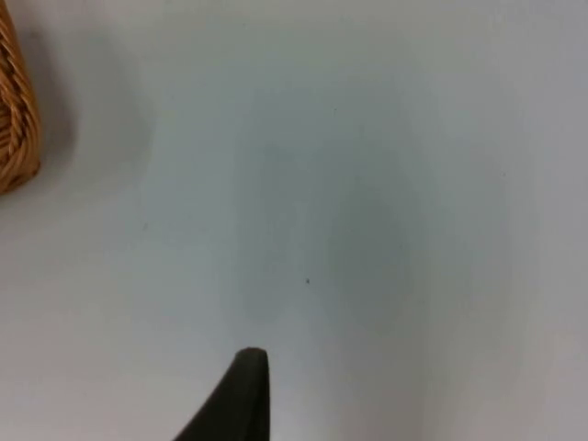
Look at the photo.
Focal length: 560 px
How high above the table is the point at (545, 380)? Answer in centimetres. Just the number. 0.0
